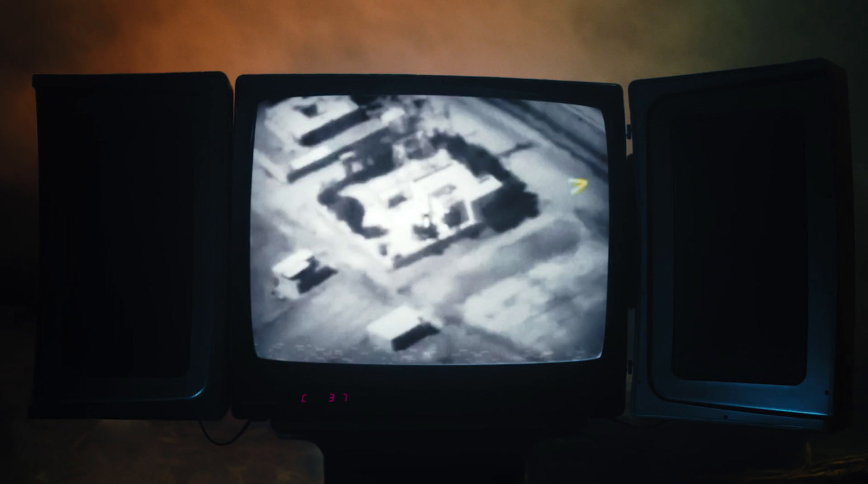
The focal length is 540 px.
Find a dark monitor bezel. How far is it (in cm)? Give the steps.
Position in the image: (426, 380)
Edges: (232, 258), (624, 324)
Size in pixels = √((624 - 232)² + (324 - 258)²) = 398 px
True size ≈ 48.1 cm
Depth = focal length × true size / size in pixels = 540 × 48.1 / 398 = 65.3 cm
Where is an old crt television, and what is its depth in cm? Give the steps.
Position in the image: (445, 248)
Edges: (43, 248), (851, 248)
Size in pixels = 851 - 43 = 808 px
True size ≈ 97.9 cm
Depth = focal length × true size / size in pixels = 540 × 97.9 / 808 = 65.4 cm
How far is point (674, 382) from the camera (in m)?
0.670
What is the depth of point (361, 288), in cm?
65.8
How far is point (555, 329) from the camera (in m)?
0.672
